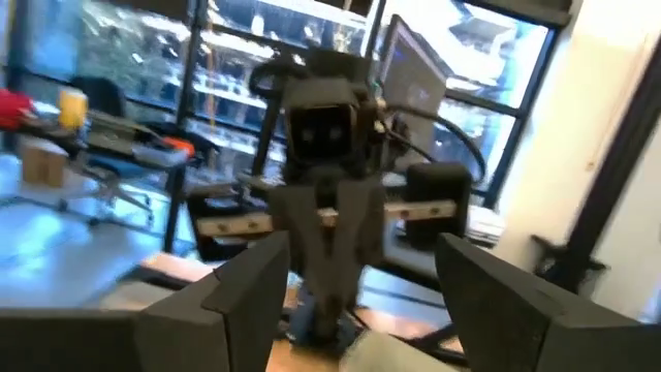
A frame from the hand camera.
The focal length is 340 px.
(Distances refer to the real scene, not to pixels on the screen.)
Question: Please determine how far apart pixel (614, 235) and pixel (575, 19) are.
Answer: 5.9 feet

Question: Camera distance of pixel (228, 17)?
Answer: 10.1 feet from the camera.

Question: Estimate depth: pixel (345, 180).
Answer: Approximately 0.7 feet.

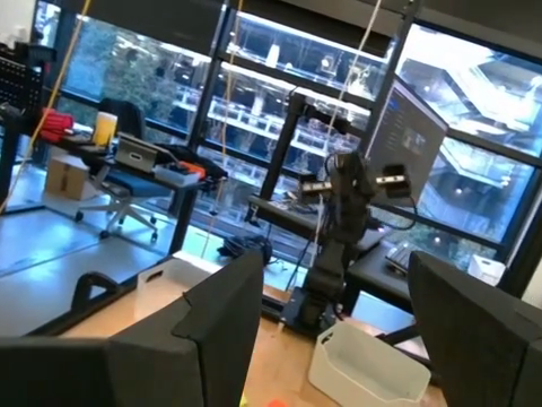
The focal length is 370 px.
Question: Please determine how far apart pixel (69, 26) and pixel (92, 297) are.
Answer: 12.7 feet

Question: Camera distance of pixel (393, 308)?
Answer: 3.8 feet from the camera.

Question: Estimate depth: pixel (506, 71).
Answer: Approximately 10.1 feet.

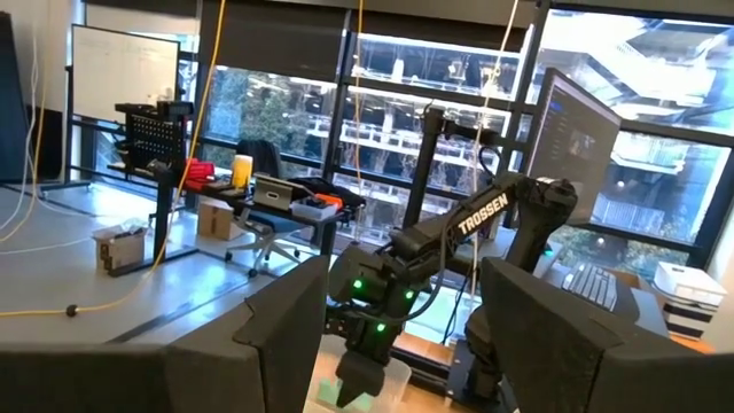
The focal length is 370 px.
Question: Please determine how far apart pixel (73, 275) and pixel (227, 142) are.
Answer: 6.4 feet

Question: Camera distance of pixel (393, 32)?
Answer: 10.8 feet from the camera.

Question: Estimate depth: pixel (602, 38).
Answer: Approximately 9.5 feet.

